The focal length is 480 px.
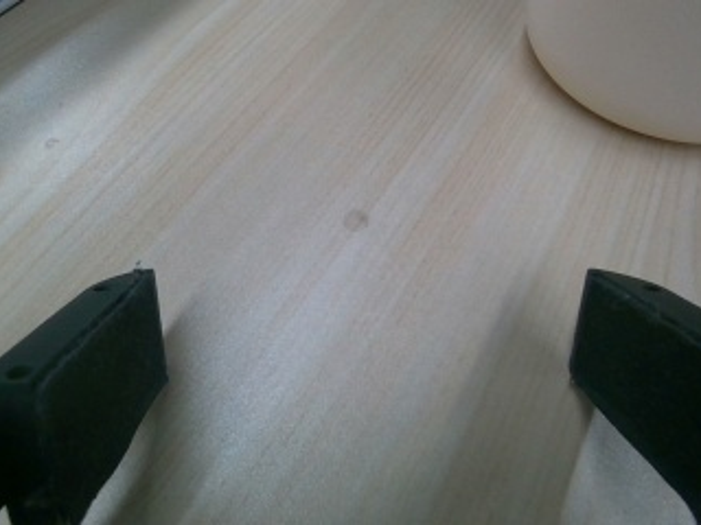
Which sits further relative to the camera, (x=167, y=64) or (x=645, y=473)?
(x=167, y=64)

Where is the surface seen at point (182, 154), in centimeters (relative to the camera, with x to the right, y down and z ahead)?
(-4.6, -3.0, 12.8)

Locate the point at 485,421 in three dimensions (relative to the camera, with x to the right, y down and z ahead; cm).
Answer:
(2.8, 3.4, 10.2)

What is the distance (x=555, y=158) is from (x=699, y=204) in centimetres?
3.9

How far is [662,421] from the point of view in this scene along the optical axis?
0.244 feet

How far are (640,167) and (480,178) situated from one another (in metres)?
0.046

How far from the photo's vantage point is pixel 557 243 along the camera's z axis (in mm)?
124

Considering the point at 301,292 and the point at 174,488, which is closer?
the point at 174,488

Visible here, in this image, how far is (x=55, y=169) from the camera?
123 mm

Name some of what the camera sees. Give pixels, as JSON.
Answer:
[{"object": "mug", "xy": [667, 66]}]

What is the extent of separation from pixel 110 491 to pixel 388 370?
6.0cm

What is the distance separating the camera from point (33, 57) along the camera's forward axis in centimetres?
14.2

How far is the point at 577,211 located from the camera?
0.130 meters

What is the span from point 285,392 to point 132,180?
0.230 feet

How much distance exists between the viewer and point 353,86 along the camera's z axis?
145 millimetres

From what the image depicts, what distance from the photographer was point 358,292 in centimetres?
11.4

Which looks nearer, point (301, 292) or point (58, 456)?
point (58, 456)

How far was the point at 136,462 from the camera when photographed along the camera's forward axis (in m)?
0.092
